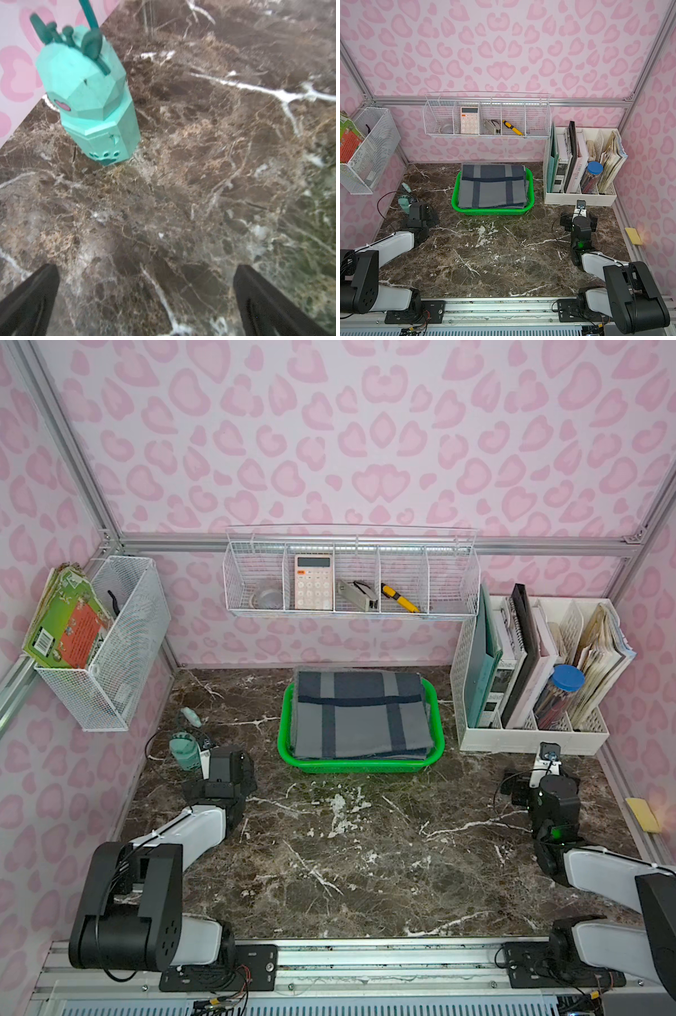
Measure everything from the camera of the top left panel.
1. does the gripper need to shift left to line up with the teal toy near 92,96
Yes or no?
yes
2. Ignoring left-right and up-down, how far ahead of the fingers along the approach axis is the teal toy near 92,96?
around 6.0 cm
3. Quick one: in the hand's frame, is the teal toy near 92,96 up or down from the tool line, and how far?
up 7.2 cm
